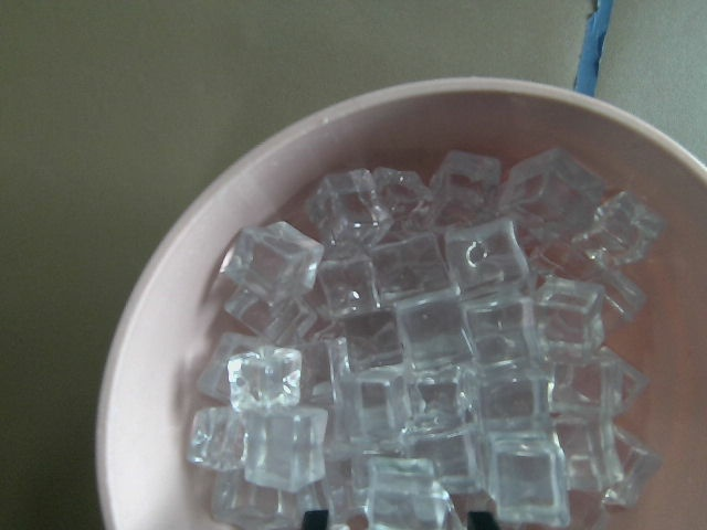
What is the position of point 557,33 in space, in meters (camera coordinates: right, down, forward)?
(0.093, -0.105, 0.234)

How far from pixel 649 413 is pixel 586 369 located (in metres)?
0.043

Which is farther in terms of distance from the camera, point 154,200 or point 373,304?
point 154,200

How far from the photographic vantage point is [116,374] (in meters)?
0.131

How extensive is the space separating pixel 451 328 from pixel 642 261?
74mm

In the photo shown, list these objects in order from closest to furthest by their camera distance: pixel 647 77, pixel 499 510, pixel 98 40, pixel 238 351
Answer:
pixel 499 510, pixel 238 351, pixel 98 40, pixel 647 77

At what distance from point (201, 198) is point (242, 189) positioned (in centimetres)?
1.3

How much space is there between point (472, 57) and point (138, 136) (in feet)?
0.501

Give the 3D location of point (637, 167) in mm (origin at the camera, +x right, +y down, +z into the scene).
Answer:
(85, -29, 152)

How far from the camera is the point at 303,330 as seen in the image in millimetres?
180

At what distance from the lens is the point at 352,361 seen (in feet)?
0.586

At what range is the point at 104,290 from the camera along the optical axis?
0.227m

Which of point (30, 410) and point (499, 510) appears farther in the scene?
point (30, 410)

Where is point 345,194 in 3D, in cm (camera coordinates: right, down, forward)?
(-0.3, -2.4, 17.8)

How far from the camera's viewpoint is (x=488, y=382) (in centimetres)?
17.6

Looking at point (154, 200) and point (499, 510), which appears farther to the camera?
point (154, 200)

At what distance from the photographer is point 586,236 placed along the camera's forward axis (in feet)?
0.571

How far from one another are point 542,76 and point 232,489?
0.714ft

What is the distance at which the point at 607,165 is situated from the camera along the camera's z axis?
160 millimetres

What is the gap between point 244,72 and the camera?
224mm

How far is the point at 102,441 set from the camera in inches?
5.15

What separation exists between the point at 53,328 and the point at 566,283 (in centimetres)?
21.5

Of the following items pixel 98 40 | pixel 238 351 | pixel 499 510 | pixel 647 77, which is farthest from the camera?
pixel 647 77
